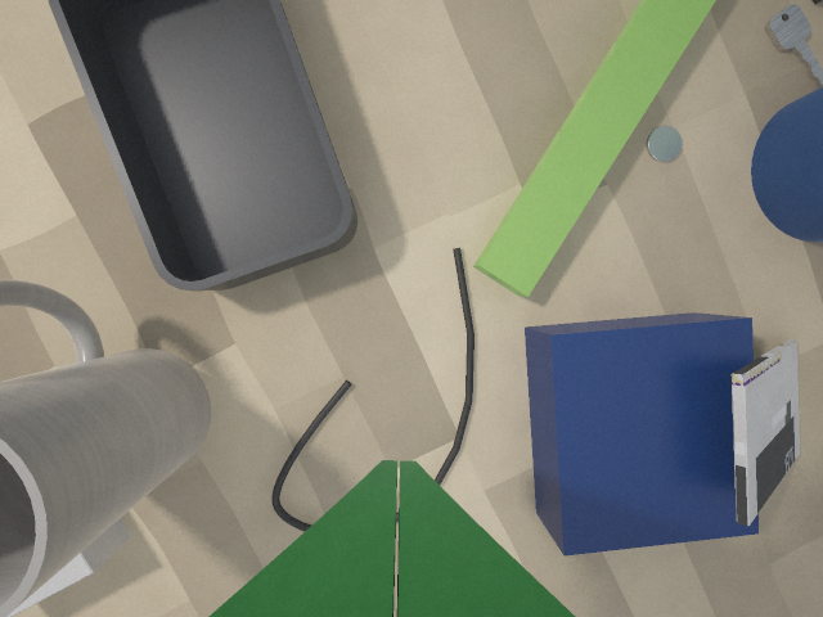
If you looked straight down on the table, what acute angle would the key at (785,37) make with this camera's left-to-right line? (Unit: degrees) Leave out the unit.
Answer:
54
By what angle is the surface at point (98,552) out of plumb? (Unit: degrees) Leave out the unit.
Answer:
0
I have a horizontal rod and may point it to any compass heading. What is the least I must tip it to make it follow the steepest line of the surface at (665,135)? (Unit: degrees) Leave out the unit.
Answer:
0
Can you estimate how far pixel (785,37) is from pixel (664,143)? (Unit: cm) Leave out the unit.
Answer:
8
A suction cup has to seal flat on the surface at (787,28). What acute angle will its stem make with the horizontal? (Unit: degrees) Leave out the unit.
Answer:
89
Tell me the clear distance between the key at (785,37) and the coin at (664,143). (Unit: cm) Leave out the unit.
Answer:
7
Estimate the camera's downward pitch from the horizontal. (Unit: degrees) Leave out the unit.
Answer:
86
